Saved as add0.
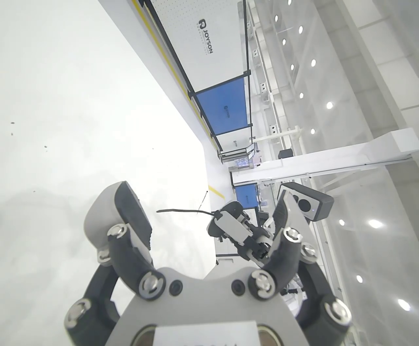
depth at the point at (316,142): 3.86 meters
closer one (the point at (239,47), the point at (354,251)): The point at (239,47)
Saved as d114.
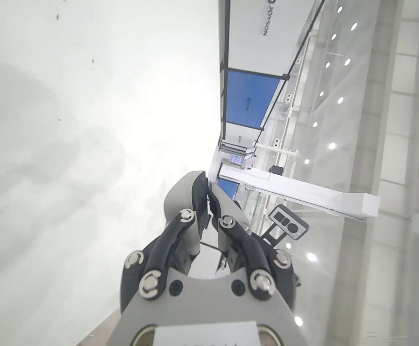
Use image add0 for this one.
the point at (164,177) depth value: 0.38 meters
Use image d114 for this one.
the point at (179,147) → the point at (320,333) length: 4.43 meters
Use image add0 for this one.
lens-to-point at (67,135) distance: 0.18 meters
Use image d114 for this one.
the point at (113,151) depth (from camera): 0.15 meters
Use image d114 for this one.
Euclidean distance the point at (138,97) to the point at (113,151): 0.06 meters
